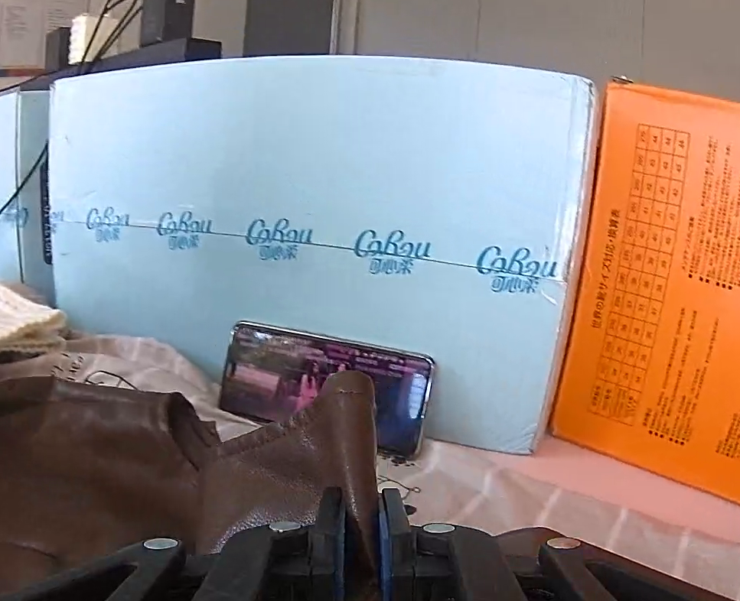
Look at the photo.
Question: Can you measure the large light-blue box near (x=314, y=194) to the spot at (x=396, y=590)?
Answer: ~34.2 cm

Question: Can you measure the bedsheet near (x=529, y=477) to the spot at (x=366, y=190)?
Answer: ~22.4 cm

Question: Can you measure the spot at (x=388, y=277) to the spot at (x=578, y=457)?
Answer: ~19.9 cm

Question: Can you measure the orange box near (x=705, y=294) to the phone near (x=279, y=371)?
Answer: ~31.6 cm

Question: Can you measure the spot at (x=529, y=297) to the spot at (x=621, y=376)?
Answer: ~10.4 cm

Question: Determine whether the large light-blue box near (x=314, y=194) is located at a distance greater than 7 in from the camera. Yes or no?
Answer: yes

